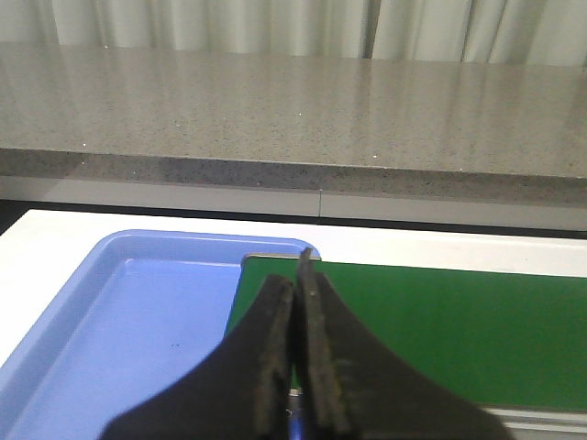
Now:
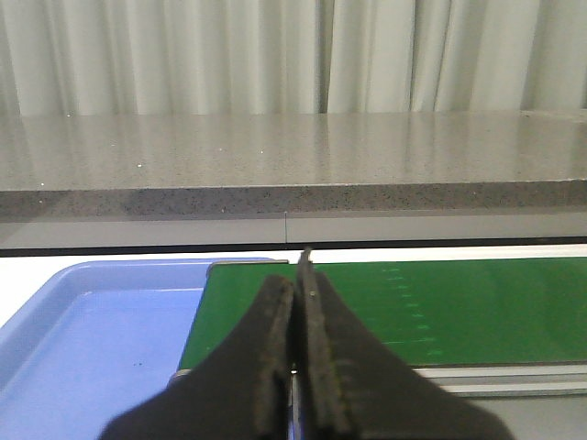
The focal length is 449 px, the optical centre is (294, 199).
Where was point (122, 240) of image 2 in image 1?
[160, 203]
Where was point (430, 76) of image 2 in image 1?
[489, 26]
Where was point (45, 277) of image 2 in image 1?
[89, 237]
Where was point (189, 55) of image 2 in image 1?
out of view
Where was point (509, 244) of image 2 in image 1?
[547, 235]
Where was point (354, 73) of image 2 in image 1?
[405, 18]
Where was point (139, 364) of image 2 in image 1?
[177, 345]
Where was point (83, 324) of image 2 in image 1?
[126, 296]
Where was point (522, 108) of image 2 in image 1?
[585, 65]
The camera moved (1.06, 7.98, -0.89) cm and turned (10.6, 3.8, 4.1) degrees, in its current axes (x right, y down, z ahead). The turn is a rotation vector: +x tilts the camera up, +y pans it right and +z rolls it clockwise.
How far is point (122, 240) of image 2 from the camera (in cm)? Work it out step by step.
Match in image 1: (160, 203)
Lens distortion: small
Corrected for the turn = (160, 203) rotated by (-10.6, -3.8, -4.1) degrees = (127, 299)
Disparity in y = 299 - 240 = 59 px
Pixels from centre = 299 - 199 = 100 px
Depth = (focal length * move down - pixels from centre * move ahead) / disparity = (449 * 7.98 - 100 * (-0.89)) / 59 = (3583.02 - (-89)) / 59 = 3672.02 / 59 = 62.2 cm
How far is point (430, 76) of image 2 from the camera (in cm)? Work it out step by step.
Match in image 1: (489, 26)
Lens distortion: small
Corrected for the turn = (489, 26) rotated by (-10.6, -3.8, -4.1) degrees = (436, 108)
Disparity in y = 108 - 76 = 32 px
Pixels from centre = 108 - 199 = -91 px
Depth = (focal length * move down - pixels from centre * move ahead) / disparity = (449 * 7.98 - (-91) * (-0.89)) / 32 = (3583.02 - 80.99) / 32 = 3502.03 / 32 = 109.4 cm
